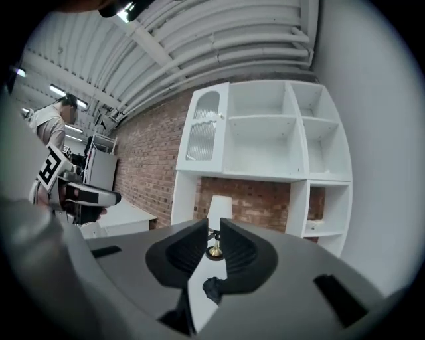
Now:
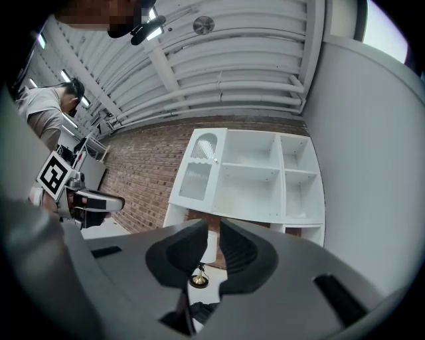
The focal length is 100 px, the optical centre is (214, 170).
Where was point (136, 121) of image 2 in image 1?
[136, 106]
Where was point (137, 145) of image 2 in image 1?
[142, 128]
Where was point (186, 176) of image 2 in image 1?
[190, 140]
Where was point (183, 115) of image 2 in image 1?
[182, 87]
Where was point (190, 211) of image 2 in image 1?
[202, 180]
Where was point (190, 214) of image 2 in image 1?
[202, 183]
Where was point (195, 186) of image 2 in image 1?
[201, 148]
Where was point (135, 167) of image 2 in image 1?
[143, 149]
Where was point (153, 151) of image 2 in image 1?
[158, 129]
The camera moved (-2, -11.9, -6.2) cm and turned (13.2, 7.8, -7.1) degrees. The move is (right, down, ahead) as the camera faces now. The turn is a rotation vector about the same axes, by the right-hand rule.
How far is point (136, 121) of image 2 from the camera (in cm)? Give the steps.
Same point in image 1: (136, 106)
Lens distortion: too large to triangulate
Estimated depth ≈ 162.9 cm
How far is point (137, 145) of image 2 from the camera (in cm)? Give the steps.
Same point in image 1: (142, 128)
Lens distortion: too large to triangulate
Estimated depth ≈ 155.3 cm
